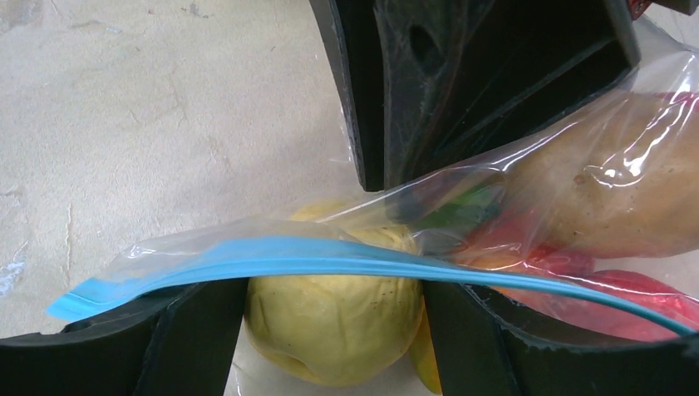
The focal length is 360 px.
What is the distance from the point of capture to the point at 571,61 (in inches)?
3.30

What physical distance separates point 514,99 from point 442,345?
7.7 cm

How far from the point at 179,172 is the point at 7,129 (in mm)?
105

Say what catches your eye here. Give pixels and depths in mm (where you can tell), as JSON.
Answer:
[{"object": "blue zip strip", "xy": [272, 258]}, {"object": "yellow fruit", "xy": [333, 331], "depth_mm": 120}]

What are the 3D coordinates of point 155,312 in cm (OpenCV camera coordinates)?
(-4.4, 2.6, 8.1)

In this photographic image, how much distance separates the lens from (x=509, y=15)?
7.3 centimetres

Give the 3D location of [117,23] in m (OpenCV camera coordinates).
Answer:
(-0.154, -0.116, 0.238)

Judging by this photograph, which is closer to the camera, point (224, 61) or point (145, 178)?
point (145, 178)

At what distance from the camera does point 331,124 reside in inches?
8.75

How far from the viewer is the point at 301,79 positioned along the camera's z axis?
0.232m

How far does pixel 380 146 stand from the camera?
0.376 feet

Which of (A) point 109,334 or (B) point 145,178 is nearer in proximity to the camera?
(A) point 109,334

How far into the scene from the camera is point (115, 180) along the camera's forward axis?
203 millimetres

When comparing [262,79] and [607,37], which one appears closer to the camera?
[607,37]

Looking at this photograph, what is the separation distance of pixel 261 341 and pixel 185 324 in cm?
4.4

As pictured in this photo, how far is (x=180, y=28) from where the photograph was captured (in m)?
0.240

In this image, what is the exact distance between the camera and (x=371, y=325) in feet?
0.403

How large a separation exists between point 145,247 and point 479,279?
6.65 inches
